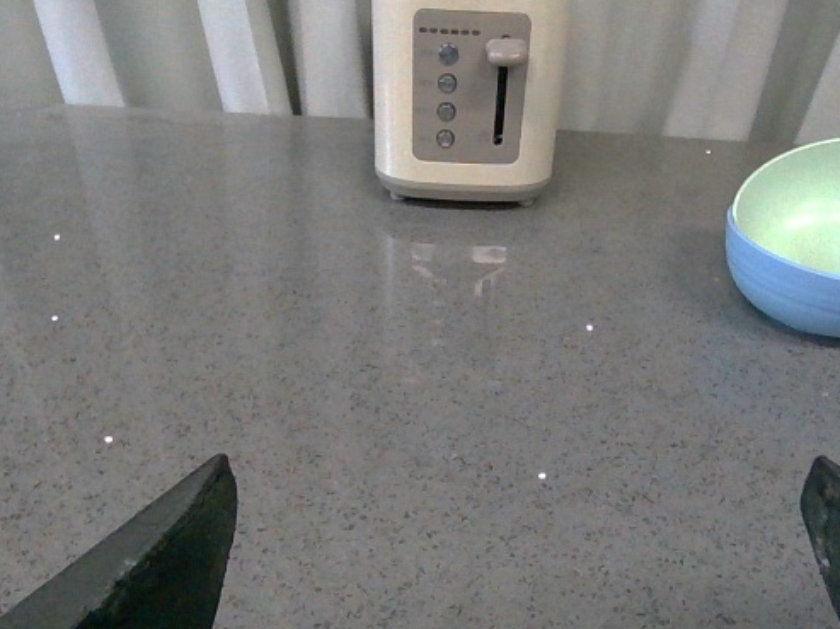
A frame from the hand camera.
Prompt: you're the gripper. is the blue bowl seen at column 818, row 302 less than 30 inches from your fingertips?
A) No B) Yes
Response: B

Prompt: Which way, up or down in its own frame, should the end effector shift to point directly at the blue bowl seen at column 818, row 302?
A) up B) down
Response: B

